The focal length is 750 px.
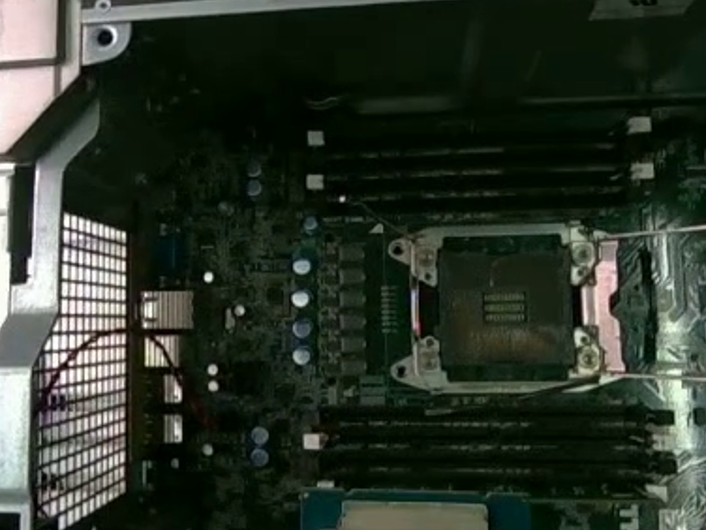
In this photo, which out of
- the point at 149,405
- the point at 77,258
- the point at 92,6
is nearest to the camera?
the point at 92,6

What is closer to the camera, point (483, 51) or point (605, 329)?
point (483, 51)

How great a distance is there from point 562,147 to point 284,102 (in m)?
0.127

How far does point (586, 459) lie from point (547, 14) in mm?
199

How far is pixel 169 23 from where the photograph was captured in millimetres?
213

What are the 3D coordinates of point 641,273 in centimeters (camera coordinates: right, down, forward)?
(12.4, 0.3, 32.8)

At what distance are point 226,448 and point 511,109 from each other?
20.3 centimetres

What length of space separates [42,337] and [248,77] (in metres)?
0.128

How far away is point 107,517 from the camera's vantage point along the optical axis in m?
0.289

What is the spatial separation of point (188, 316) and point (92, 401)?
5.8 centimetres

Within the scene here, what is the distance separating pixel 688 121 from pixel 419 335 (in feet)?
0.500

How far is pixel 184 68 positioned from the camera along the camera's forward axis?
261 millimetres

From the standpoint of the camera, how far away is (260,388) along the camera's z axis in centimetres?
34.5

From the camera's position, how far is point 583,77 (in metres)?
0.298

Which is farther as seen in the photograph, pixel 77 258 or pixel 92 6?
pixel 77 258

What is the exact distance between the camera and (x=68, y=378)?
10.26 inches

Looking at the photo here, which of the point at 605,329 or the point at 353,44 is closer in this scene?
the point at 353,44

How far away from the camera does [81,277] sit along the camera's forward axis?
272 millimetres

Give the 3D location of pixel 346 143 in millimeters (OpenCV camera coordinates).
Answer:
(-3, -56, 343)

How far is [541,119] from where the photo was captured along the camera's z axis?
13.40 inches

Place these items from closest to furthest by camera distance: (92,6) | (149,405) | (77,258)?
(92,6), (77,258), (149,405)

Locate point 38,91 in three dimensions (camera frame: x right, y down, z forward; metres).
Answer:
(-0.093, -0.051, 0.212)

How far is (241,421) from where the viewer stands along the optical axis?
13.57 inches
